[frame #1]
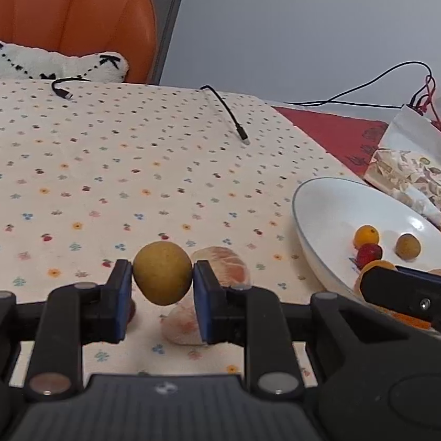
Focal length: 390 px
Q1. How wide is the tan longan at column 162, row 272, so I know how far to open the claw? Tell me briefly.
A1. roughly 0.023 metres

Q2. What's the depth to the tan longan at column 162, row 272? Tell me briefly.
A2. About 0.146 metres.

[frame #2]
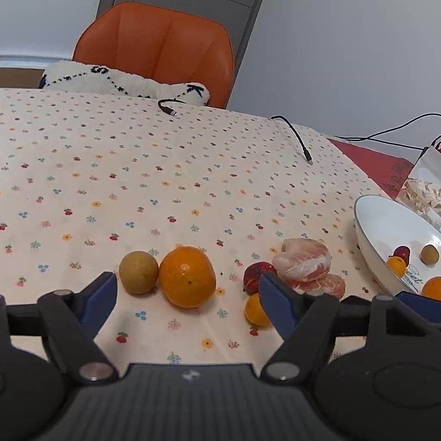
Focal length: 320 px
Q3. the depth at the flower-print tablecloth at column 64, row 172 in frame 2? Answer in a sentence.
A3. The depth is 0.292 metres.

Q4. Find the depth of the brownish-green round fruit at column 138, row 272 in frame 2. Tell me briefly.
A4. 0.196 metres from the camera.

